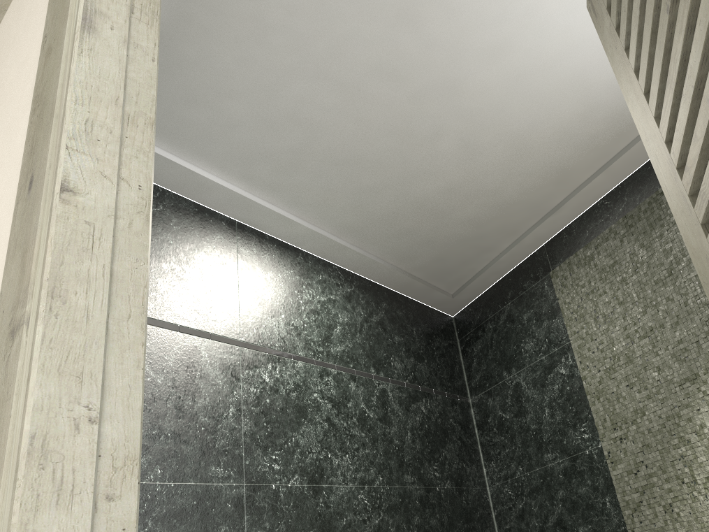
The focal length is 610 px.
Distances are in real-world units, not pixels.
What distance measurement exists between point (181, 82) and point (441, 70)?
2.98ft

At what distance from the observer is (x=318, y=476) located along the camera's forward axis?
269 centimetres

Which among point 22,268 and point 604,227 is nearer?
point 22,268

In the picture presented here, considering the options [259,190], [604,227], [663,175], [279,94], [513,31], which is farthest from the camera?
[604,227]

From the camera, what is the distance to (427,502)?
322 centimetres

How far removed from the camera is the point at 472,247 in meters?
3.49

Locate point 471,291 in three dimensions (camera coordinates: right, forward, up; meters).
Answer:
(0.77, 3.95, -0.17)

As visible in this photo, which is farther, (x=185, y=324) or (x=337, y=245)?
(x=337, y=245)

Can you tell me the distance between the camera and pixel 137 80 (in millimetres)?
1197

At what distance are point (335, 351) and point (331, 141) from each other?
110 centimetres

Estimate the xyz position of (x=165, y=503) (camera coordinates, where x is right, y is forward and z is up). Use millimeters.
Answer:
(-610, 2117, -777)

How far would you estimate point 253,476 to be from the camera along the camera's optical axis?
243cm

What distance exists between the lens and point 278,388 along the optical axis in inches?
107

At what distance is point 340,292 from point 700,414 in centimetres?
186

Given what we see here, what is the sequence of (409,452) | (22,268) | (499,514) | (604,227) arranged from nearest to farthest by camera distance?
(22,268), (604,227), (409,452), (499,514)

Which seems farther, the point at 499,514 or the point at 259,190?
the point at 499,514

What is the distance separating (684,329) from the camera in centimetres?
254

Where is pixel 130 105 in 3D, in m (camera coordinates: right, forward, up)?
(-0.39, 1.16, 0.29)

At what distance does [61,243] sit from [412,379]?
111 inches

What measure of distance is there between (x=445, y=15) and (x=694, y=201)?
4.02 feet

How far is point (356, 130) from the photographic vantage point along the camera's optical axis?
2.50 metres

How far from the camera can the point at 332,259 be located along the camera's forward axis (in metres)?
3.36

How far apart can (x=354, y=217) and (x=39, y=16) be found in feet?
5.82
